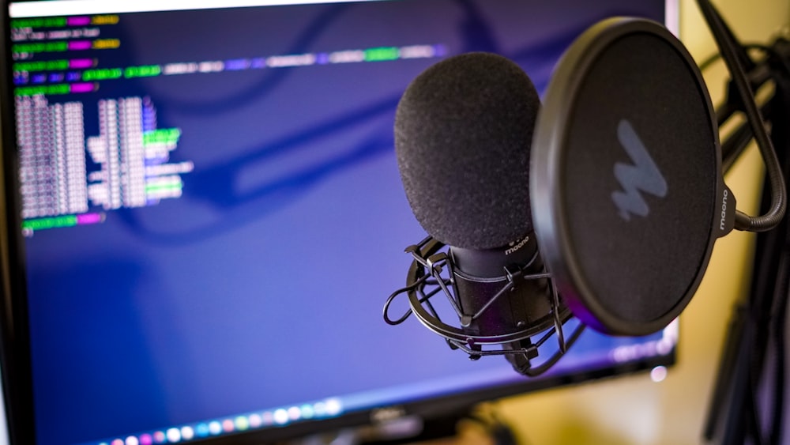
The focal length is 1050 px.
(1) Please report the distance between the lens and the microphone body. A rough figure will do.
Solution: ~23 inches
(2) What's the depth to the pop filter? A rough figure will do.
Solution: ~20 inches
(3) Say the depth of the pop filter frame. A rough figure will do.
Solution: ~19 inches
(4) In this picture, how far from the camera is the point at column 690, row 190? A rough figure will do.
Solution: ~22 inches
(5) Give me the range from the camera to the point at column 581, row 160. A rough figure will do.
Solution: ~20 inches
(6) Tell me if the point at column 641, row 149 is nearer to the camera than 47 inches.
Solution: yes
